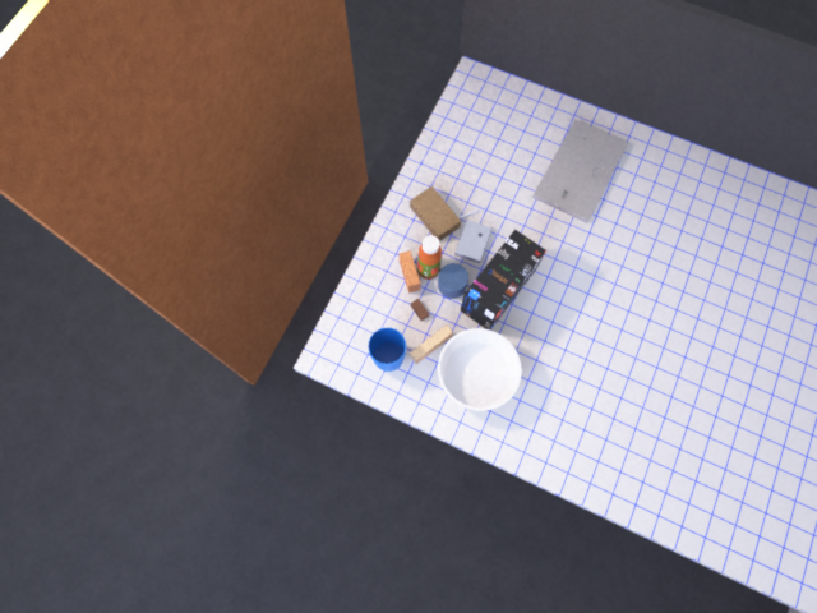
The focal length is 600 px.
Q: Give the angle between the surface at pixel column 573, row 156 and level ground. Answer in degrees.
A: 0
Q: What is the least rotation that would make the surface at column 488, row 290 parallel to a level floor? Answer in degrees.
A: 0
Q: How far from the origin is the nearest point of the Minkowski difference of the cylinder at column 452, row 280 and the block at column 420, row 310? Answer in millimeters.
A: 44
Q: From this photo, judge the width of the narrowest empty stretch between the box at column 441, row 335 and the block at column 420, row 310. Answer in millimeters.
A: 41
